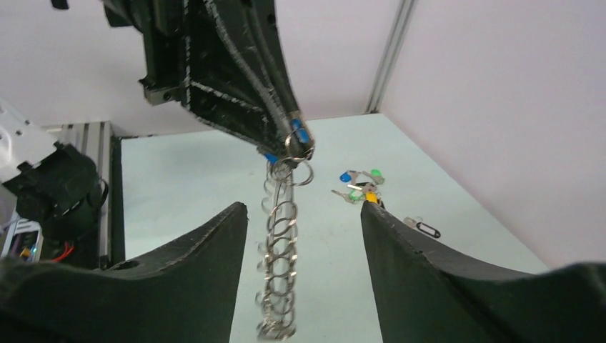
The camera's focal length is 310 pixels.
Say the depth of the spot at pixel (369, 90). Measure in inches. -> 37.0
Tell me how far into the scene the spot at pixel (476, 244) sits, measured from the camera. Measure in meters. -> 0.594
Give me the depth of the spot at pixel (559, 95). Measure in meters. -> 0.528
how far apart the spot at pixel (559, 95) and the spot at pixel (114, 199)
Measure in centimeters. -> 80.0
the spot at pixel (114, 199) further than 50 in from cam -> no
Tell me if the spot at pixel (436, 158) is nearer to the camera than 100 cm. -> yes
